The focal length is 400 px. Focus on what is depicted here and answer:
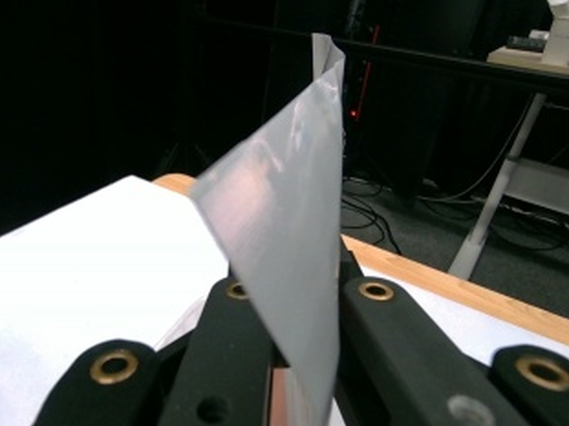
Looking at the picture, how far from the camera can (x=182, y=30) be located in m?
1.23

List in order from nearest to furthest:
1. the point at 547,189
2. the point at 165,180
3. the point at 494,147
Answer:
the point at 165,180
the point at 547,189
the point at 494,147

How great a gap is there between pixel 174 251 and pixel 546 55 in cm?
100.3

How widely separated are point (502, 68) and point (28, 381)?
97.0cm

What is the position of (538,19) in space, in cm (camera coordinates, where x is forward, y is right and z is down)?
(149.4, 90.4, -69.3)

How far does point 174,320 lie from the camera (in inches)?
12.61

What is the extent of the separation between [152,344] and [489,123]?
5.836 feet

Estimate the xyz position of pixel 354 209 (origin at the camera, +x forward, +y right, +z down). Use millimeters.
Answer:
(1788, 302, -16)

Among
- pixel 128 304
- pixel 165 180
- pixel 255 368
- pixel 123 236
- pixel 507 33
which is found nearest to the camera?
pixel 255 368

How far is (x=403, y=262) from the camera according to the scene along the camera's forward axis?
44.9 cm

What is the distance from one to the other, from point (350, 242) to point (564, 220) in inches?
67.05

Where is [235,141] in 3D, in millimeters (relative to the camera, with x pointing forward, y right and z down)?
(1551, -196, -279)

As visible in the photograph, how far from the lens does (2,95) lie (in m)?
0.83

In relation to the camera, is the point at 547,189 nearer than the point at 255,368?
No

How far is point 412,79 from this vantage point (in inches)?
60.89

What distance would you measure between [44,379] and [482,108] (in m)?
1.84

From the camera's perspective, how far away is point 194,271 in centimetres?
37.4

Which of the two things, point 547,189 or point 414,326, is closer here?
point 414,326

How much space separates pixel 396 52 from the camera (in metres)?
0.96

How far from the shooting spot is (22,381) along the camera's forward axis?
260 millimetres

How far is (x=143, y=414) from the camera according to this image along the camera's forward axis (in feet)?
0.17

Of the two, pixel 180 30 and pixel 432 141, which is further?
pixel 432 141

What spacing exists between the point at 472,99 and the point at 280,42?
3.265 ft
